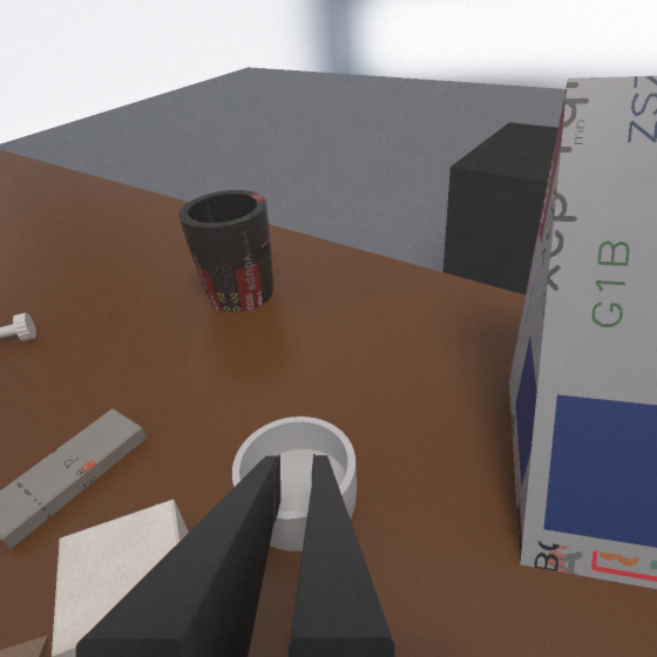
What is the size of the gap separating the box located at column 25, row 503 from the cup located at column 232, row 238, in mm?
Approx. 84 mm
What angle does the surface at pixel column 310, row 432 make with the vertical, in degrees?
Approx. 1 deg
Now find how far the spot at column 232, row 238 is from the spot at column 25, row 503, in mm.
Approx. 142 mm
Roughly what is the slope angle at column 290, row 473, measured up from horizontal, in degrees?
Approx. 0 deg
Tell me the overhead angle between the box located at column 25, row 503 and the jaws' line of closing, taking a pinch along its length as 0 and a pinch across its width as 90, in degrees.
Approx. 54 deg
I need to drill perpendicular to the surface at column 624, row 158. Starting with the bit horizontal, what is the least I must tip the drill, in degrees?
Approx. 35 deg
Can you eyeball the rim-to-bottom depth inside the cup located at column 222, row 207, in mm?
Approx. 49 mm
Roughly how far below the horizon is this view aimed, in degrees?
Approx. 37 deg
